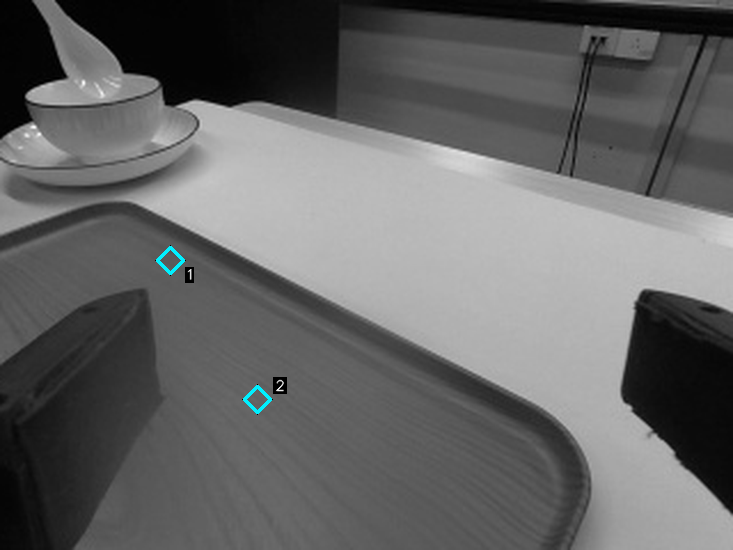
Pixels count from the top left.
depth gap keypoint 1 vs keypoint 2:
96 mm
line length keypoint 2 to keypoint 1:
141 mm
